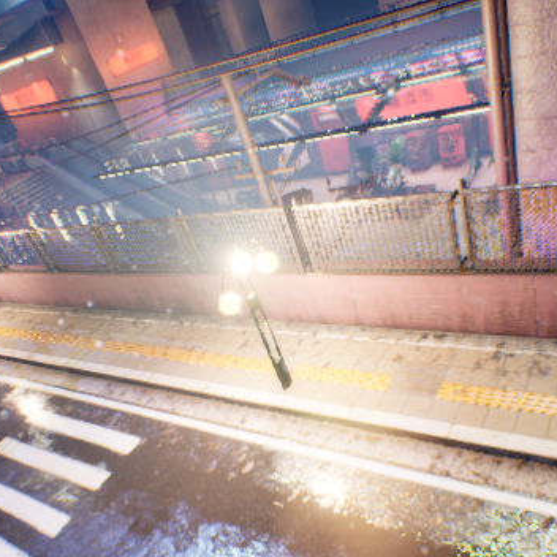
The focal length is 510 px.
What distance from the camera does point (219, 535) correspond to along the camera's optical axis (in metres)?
5.95

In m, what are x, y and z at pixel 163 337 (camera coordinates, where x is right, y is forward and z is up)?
(-2.36, 10.38, -1.28)

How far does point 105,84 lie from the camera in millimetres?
34948

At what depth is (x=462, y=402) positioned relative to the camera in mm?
6308

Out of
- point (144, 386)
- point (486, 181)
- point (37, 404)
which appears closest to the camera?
point (144, 386)

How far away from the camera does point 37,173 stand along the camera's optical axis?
35.8 m

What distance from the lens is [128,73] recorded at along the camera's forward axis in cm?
3632

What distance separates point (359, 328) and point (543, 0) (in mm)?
4864

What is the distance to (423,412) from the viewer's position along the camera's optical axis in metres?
6.38

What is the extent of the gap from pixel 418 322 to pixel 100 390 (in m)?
6.21

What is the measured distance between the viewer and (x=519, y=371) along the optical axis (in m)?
6.47

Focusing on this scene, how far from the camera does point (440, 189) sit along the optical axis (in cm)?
2746

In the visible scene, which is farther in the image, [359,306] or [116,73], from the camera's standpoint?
[116,73]

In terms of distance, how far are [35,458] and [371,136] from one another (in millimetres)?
27953

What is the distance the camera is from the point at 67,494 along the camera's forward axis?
749 cm

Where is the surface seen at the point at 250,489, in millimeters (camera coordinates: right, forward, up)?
(-366, 6429, -2829)

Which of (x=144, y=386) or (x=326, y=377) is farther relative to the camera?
(x=144, y=386)

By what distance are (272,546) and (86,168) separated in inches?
1401

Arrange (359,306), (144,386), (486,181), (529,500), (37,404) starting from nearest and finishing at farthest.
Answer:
(529,500)
(359,306)
(144,386)
(37,404)
(486,181)

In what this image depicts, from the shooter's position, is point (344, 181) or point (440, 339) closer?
point (440, 339)

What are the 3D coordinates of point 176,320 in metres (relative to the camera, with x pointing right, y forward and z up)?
(-2.18, 10.83, -0.96)

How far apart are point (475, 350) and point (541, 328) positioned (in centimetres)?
89

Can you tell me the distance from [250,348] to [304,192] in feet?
14.1
